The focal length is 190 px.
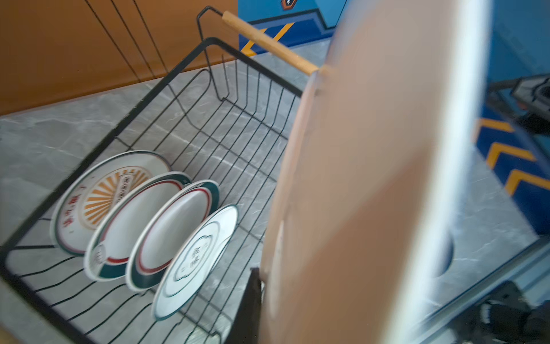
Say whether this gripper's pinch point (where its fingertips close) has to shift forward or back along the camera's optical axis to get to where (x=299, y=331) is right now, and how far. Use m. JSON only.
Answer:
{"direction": "back", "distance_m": 0.035}

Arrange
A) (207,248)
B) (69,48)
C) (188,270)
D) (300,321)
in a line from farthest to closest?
(69,48)
(207,248)
(188,270)
(300,321)

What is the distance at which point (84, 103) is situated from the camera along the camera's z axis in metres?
0.455

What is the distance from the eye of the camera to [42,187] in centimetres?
39.3

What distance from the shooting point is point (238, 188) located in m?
0.432

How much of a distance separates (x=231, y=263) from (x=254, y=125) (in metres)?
0.297

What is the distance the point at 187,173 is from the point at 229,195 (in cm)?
10.7

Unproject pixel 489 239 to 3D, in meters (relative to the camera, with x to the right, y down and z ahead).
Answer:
(0.545, 0.163, 0.472)

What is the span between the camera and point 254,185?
43.8cm

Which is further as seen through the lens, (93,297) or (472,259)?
(472,259)

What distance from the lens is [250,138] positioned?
0.471m

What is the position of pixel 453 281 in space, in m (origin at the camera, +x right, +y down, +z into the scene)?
(0.419, 0.236, 0.433)

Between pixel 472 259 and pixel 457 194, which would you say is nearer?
pixel 472 259

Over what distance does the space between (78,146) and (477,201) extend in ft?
3.189

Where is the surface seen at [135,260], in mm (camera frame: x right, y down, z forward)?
(-170, 110, 247)

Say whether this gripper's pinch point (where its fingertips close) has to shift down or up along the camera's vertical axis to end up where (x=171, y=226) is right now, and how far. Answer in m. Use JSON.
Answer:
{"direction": "down", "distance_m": 0.033}

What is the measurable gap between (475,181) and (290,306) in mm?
706

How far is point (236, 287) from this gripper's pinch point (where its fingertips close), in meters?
0.337

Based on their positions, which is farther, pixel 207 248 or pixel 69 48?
pixel 69 48

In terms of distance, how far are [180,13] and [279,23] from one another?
253 mm

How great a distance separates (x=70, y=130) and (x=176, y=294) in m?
0.426

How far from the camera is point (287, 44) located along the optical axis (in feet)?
1.917

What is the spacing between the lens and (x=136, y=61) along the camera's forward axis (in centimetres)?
46.0

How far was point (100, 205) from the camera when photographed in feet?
0.959

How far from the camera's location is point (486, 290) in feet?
1.425

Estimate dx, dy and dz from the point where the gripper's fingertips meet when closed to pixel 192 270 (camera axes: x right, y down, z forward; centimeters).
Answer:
(-12.3, 10.6, 22.3)

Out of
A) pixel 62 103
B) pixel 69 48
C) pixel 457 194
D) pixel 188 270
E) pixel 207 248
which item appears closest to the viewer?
pixel 188 270
